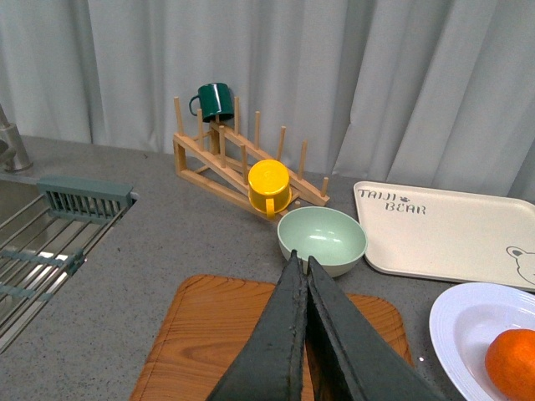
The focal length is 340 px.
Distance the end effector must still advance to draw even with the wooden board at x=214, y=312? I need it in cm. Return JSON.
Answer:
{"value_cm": 22.2}
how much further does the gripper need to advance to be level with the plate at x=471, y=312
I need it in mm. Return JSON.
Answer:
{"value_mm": 229}
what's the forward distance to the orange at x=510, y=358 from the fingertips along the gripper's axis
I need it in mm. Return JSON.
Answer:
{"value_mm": 140}
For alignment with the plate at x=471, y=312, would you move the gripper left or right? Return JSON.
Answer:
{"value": "right"}
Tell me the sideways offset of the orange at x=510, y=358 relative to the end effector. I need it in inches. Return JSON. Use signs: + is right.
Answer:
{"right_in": 9.6}
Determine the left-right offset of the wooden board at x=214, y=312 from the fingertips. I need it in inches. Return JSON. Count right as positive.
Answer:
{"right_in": -3.0}
